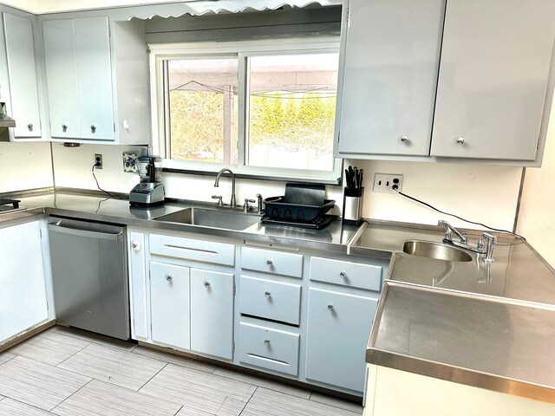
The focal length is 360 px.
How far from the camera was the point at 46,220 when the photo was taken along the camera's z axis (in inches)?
96.0

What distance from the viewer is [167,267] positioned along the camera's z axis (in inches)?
86.0

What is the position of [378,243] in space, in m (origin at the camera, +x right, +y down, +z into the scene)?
(0.50, 0.18, 1.80)

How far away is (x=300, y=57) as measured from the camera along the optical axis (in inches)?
91.7

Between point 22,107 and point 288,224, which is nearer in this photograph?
point 288,224

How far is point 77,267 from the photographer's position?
2.38m

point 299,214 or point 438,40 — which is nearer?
point 438,40

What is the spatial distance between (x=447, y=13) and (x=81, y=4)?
232 cm

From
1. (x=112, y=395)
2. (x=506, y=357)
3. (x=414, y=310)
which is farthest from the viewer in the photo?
(x=112, y=395)

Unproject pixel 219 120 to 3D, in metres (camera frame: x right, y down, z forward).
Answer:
(-0.41, -0.63, 2.60)

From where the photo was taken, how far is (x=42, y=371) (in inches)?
84.8

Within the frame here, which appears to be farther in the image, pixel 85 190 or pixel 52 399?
pixel 85 190

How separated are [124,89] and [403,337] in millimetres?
2345

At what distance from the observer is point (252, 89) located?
248cm

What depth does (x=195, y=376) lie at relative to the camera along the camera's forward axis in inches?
85.5

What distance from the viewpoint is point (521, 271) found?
4.92 feet

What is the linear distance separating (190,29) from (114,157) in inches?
44.4

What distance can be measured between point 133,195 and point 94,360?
1.08 m

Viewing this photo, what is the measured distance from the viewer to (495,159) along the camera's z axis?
5.54 ft

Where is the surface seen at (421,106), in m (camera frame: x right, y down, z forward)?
(0.69, -0.49, 1.74)

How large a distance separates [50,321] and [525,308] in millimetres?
2863

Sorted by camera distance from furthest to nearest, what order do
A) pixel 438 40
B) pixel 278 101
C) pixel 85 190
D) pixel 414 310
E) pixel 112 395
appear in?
1. pixel 85 190
2. pixel 278 101
3. pixel 112 395
4. pixel 438 40
5. pixel 414 310

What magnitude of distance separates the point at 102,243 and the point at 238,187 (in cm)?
94
